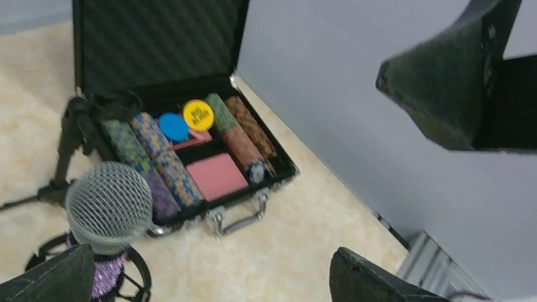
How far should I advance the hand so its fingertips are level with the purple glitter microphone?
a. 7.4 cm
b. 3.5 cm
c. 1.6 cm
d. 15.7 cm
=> a. 7.4 cm
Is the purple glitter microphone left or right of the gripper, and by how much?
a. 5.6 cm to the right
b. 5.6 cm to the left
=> b. 5.6 cm to the left
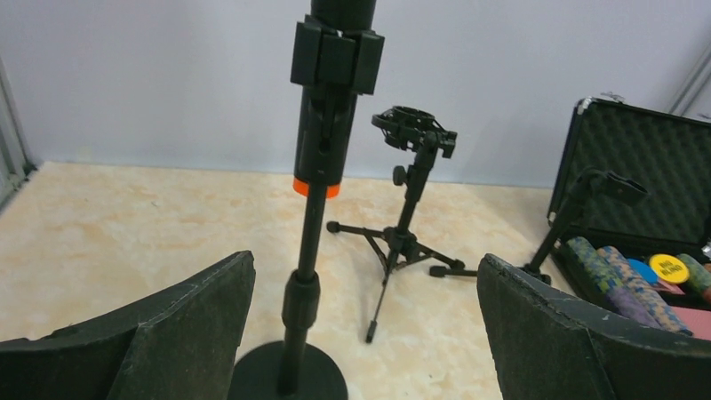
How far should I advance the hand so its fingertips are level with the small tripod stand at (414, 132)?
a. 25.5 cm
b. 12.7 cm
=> a. 25.5 cm
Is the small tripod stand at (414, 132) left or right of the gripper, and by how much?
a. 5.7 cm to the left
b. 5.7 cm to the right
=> b. 5.7 cm to the right
